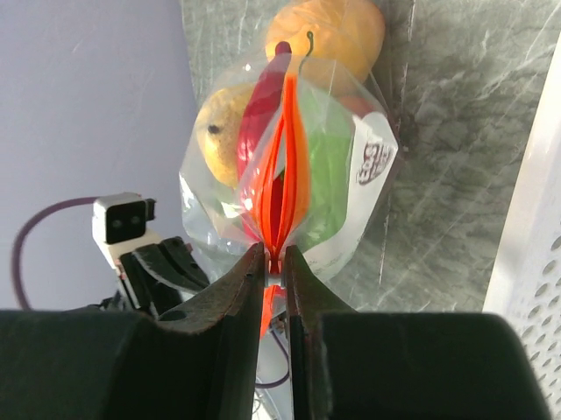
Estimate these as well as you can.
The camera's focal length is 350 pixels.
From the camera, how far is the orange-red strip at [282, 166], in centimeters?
14.6 centimeters, roughly.

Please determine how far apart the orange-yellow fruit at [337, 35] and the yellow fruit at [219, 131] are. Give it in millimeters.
About 111 millimeters apart.

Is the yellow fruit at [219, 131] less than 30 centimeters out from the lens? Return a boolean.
True

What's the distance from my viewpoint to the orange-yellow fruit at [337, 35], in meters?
It's 0.221 meters away.

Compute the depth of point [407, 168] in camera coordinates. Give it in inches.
I'd estimate 10.6 inches.

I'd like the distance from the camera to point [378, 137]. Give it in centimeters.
About 14.4 centimeters from the camera.

